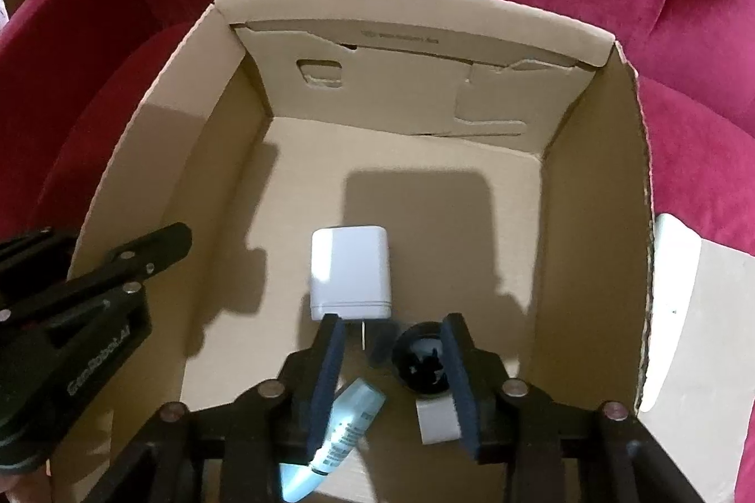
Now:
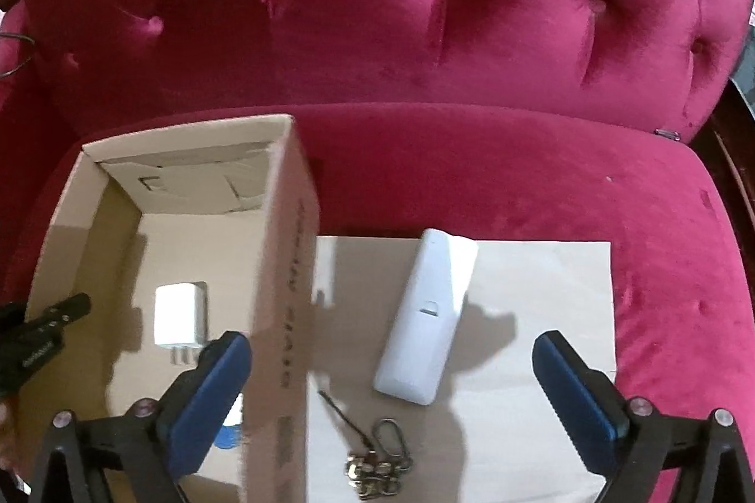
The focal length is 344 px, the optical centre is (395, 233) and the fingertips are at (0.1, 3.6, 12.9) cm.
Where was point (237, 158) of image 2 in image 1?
[499, 64]
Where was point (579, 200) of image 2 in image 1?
[753, 215]
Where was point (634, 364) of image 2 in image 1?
out of view
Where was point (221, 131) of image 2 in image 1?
[500, 17]
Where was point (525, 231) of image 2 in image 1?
[723, 235]
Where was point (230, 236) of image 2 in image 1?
[425, 168]
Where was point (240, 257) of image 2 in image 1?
[442, 199]
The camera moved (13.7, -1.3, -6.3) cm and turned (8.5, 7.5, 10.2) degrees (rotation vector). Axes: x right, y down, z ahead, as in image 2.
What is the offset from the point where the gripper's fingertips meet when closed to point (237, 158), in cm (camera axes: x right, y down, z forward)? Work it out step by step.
In image 1: (499, 64)
Lens distortion: too large to triangulate
Estimated depth: about 23.5 cm
Right of the camera: about -11.9 cm
Down from the camera: about -5.7 cm
Offset = (right, down, depth) - fingertips = (-11.9, -5.7, 23.5) - (0.1, 3.6, 12.9) = (-12.0, -9.3, 10.6) cm
Is that point where the fingertips would close? no
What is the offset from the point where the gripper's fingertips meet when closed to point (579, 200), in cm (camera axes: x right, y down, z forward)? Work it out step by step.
In image 1: (753, 215)
Lens distortion: too large to triangulate
Estimated depth: about 30.9 cm
Right of the camera: about 18.5 cm
Down from the camera: about -3.4 cm
Offset = (right, down, depth) - fingertips = (18.5, -3.4, 30.9) - (0.1, 3.6, 12.9) = (18.4, -7.0, 18.0) cm
Is that point where the fingertips would close? no
